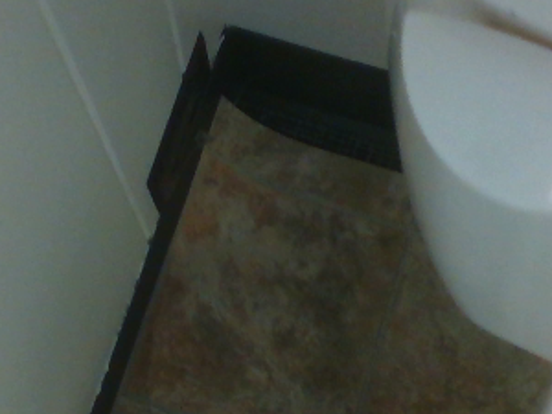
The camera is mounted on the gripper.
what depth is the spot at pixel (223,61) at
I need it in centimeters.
The spot at pixel (223,61) has a depth from the camera of 87.7 cm.

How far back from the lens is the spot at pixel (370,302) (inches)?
From the lens, the spot at pixel (370,302) is about 34.5 in away.

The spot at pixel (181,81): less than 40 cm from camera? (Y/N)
N

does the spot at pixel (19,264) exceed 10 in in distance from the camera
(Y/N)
Y

